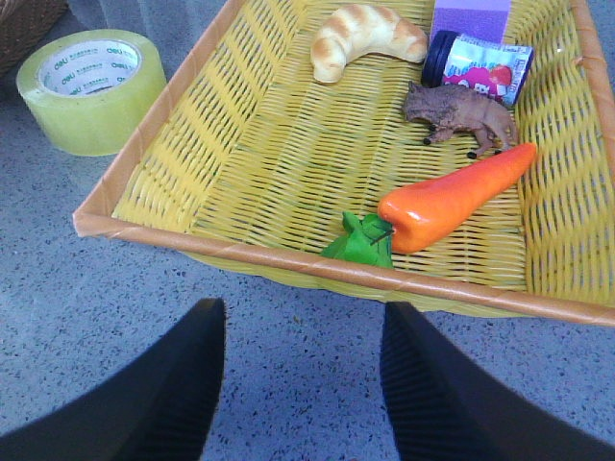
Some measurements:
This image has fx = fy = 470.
Point (570, 81) and point (174, 219) differ in depth, and the closer of them is point (174, 219).
Of the two, point (545, 165) and point (588, 277), the one nearest the camera is point (588, 277).
Measured from the camera, point (199, 254) is 23.4 centimeters away.
The direct distance between point (450, 256) and point (545, 165) works out to 9.9 centimeters.
Measured point to point, point (174, 219) and point (570, 81) are 30.2 centimeters apart.
The estimated depth of point (450, 256) from the camera is 30.1 centimeters.
The z-distance from the camera to point (213, 271) is 31.5 centimeters.
